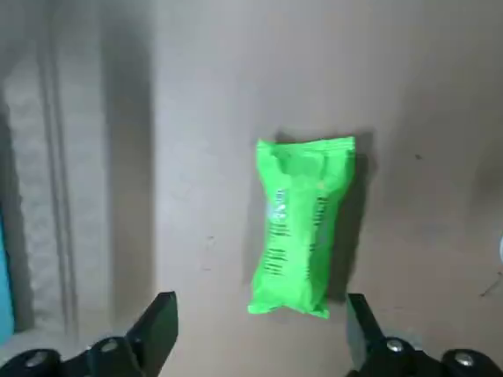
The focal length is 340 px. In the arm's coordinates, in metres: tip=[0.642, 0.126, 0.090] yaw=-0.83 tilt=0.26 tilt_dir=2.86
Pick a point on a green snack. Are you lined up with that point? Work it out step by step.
Green snack: at (305, 177)
Going straight down, the gripper lands at: (287, 252)
Offset right in the image ~ 0.009 m
Offset up in the image ~ 0.045 m
Image right, in the arm's axes = (cos(yaw), sin(yaw)) = (cos(-0.83), sin(-0.83)) = (0.675, -0.738)
Image up, in the arm's axes = (-sin(yaw), cos(yaw)) = (0.738, 0.675)
Move = offset right * image right + offset up * image up = 0.009 * (0.675, -0.738) + 0.045 * (0.738, 0.675) = (0.039, 0.024) m
Goal = tip + move = (0.642, 0.126) + (0.039, 0.024) = (0.681, 0.150) m
Length of the move = sqrt(0.039**2 + 0.024**2) = 0.046 m
Lined up (within 0.02 m)? 0.046 >= 0.02, so no
